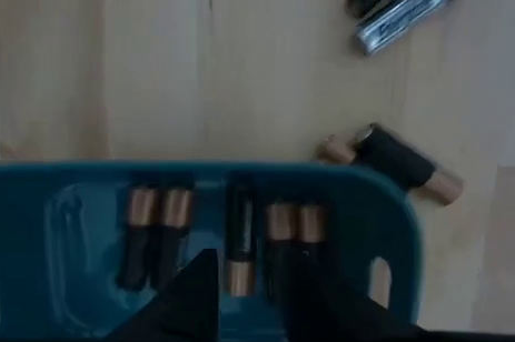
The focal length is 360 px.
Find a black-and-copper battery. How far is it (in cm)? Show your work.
Location: (132, 275)
Opposite edges: (131, 290), (145, 187)
Size in the image = √((145 − 131)² + (290 − 187)²) = 104 px
Real size ≈ 4.8 cm
Depth = focal length × real size ÷ size in the image = 360 × 4.8 ÷ 104 = 16.6 cm
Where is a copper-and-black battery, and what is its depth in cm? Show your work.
Location: (239, 272)
Opposite edges: (226, 239), (255, 239)
Size in the image = 255 − 226 = 29 px
Real size ≈ 1.2 cm
Depth = focal length × real size ÷ size in the image = 360 × 1.2 ÷ 29 = 14.9 cm
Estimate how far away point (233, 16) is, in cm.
15.6
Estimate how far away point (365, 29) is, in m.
0.15
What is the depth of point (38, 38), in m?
0.16
